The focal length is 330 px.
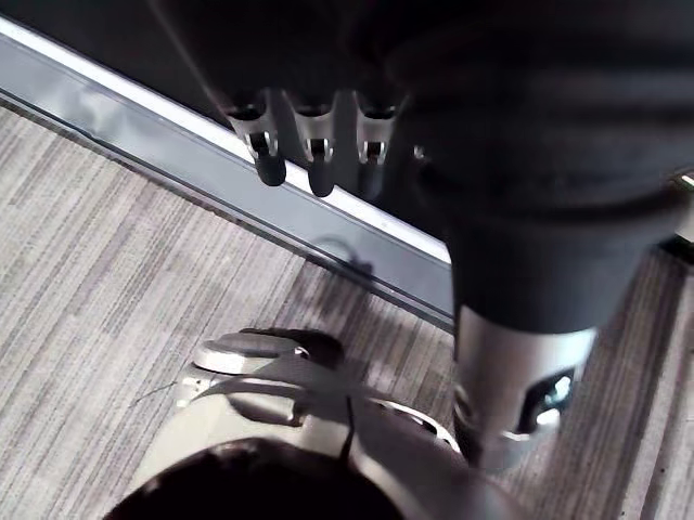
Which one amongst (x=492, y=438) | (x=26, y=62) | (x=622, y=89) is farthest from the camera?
(x=26, y=62)

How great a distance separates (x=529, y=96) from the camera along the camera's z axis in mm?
50

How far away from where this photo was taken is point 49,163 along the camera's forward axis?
0.550 m

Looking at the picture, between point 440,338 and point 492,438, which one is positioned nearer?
point 492,438

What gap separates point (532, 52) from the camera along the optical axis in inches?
1.83

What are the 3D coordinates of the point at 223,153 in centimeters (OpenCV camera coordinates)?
(-18.4, -15.9, 45.6)

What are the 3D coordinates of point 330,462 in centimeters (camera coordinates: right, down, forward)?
(-1.0, 7.6, 12.9)

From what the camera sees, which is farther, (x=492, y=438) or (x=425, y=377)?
(x=425, y=377)

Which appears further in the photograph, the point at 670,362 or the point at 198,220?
the point at 670,362

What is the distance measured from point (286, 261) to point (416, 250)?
23.5 cm

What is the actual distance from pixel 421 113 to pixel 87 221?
0.662 meters

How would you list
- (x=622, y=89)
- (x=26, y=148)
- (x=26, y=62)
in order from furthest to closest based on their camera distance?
(x=26, y=148) → (x=26, y=62) → (x=622, y=89)

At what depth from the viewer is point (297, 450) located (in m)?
0.137

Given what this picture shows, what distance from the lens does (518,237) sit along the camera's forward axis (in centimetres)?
6.4

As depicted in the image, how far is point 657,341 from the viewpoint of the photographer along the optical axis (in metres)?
0.635

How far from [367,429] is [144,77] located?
0.540 m

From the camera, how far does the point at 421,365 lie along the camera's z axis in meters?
0.568

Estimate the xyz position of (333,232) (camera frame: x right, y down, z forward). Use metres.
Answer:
(-0.032, -0.050, 0.449)

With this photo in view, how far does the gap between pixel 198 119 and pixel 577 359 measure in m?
0.516

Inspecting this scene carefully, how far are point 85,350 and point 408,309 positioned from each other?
0.516 m

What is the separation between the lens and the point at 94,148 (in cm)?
56.3

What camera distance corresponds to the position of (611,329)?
24.64 inches

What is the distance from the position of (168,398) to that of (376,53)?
589mm
